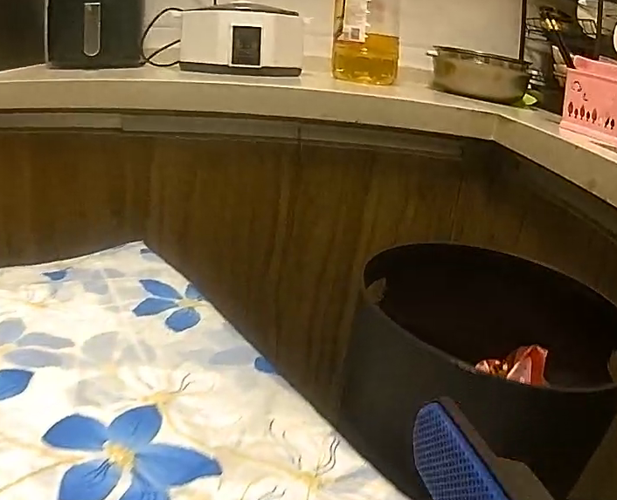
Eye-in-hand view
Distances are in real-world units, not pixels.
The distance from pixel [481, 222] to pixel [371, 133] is twenty-six centimetres.
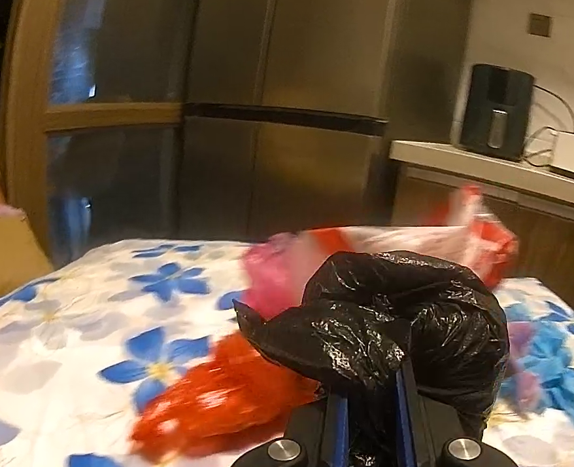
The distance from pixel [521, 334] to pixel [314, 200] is seventy-eight centimetres.
